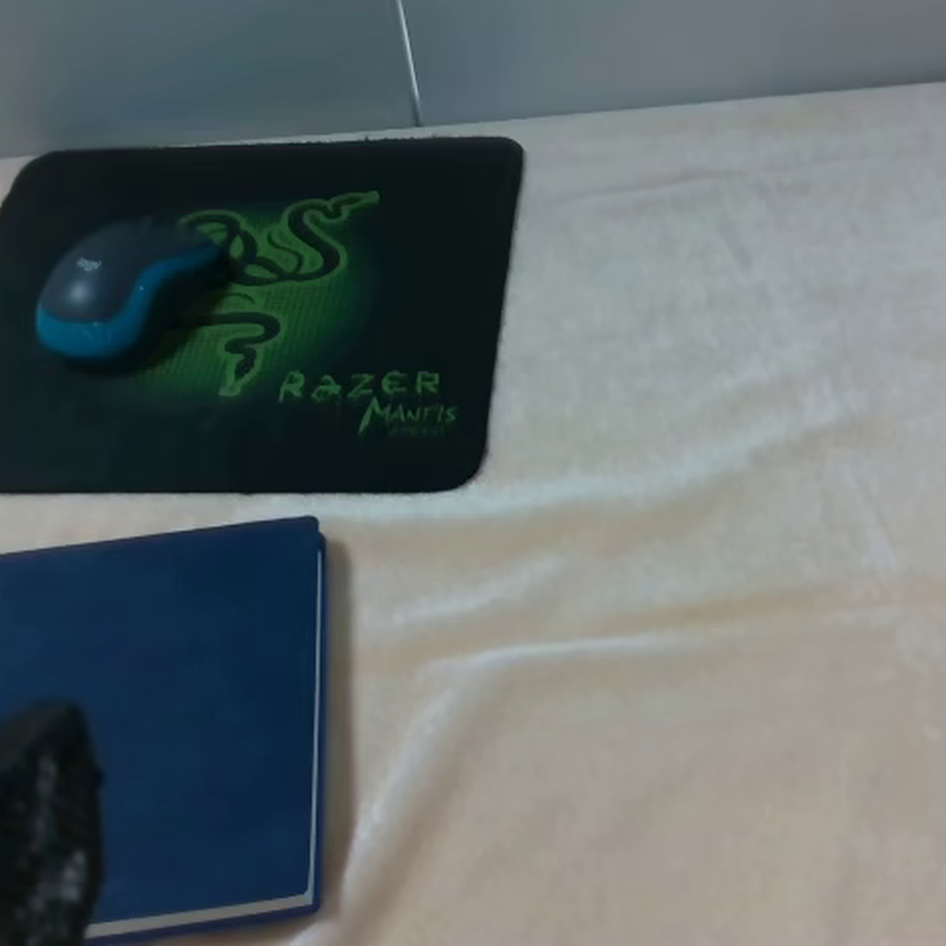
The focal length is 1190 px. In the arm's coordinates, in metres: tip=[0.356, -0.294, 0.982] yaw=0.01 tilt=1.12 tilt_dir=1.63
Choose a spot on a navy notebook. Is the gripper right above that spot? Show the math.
Navy notebook: at (185, 636)
Going straight down, the gripper lands: below the image
Error right in the image ≈ -0.147 m
Error up in the image ≈ 0.186 m
Image right, in the arm's axes = (cos(yaw), sin(yaw)) = (cos(0.01), sin(0.01)) = (1.000, 0.010)
Image up, in the arm's axes = (-sin(yaw), cos(yaw)) = (-0.010, 1.000)
Move = error right × image right + error up × image up = -0.147 × (1.000, 0.010) + 0.186 × (-0.010, 1.000) = (-0.149, 0.185) m
New position = tip + move = (0.356, -0.294) + (-0.149, 0.185) = (0.207, -0.109) m
Distance to move = √((-0.149)² + 0.185²) = 0.238 m
Lined up (within 0.02 m)? 0.238 ≥ 0.02, so no
